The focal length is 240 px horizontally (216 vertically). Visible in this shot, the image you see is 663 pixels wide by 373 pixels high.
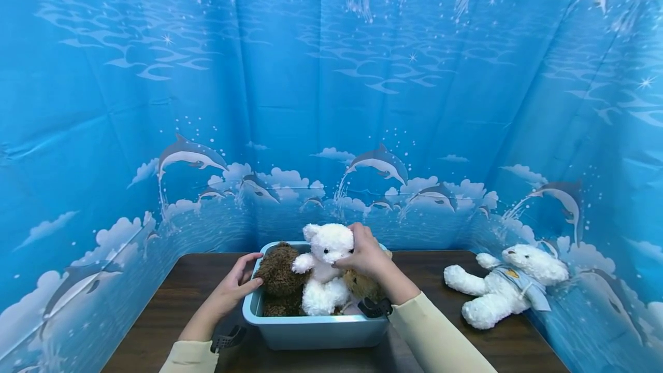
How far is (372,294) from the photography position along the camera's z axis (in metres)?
0.498

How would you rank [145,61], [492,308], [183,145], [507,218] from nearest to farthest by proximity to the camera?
[145,61], [492,308], [183,145], [507,218]

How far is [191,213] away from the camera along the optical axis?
2.495 feet

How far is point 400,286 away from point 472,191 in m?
0.498

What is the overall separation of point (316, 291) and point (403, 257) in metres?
0.438

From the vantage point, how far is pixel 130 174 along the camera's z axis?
0.521 m

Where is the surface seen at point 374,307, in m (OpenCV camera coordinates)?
(0.064, 0.245, 0.444)

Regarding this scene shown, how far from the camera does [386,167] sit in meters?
0.720

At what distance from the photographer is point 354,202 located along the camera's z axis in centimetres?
78.6

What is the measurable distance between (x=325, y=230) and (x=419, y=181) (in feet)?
1.197

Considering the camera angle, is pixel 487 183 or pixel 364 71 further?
pixel 487 183

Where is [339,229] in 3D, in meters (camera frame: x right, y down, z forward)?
(-0.001, 0.109, 0.557)

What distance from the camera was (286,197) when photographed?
77.9 cm

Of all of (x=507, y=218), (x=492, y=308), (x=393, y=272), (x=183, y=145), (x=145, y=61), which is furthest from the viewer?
(x=507, y=218)

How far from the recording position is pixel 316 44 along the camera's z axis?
57.3 centimetres

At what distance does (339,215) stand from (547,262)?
22.32 inches

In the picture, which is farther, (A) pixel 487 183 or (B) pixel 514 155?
(A) pixel 487 183

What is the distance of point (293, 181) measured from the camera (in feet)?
2.457

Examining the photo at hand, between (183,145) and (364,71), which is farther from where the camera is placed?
(183,145)

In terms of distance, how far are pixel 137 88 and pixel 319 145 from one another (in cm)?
42.8

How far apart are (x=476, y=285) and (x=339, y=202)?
471mm

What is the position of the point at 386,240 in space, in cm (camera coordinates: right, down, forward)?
(16.9, 21.8, 88.3)

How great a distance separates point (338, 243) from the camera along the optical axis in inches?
20.96
